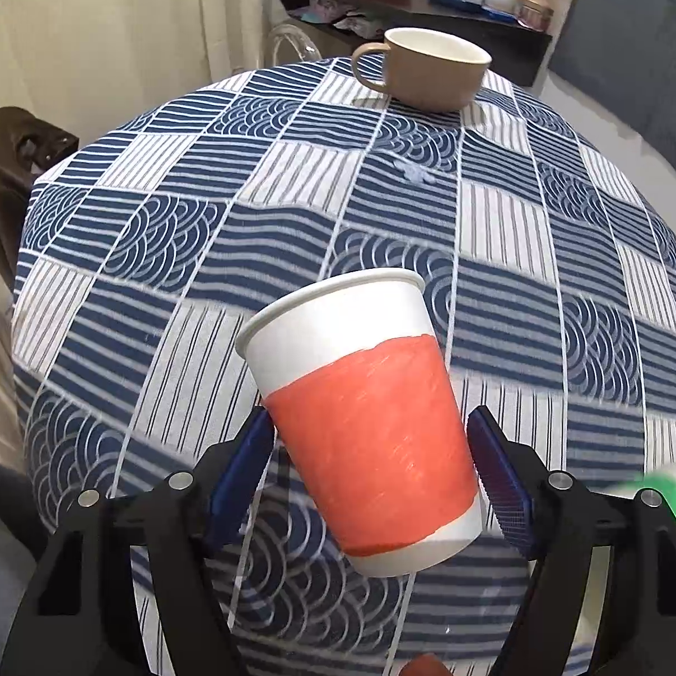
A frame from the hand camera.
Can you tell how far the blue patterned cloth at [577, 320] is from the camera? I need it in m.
The camera is 0.189 m from the blue patterned cloth at [577, 320].
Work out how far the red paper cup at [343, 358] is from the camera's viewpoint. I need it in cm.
It's 9.2 cm away.
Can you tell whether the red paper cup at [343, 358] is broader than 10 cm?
No.
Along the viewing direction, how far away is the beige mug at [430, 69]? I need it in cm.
That's 22.5 cm.
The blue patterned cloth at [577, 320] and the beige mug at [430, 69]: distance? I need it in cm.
About 22.7 cm.
